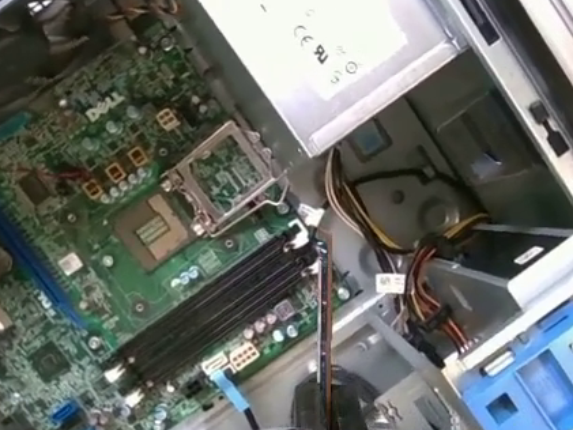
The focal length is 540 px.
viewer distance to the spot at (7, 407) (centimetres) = 35.9
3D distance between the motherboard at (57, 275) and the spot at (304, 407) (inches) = 10.5
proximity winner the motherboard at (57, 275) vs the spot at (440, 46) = spot at (440, 46)
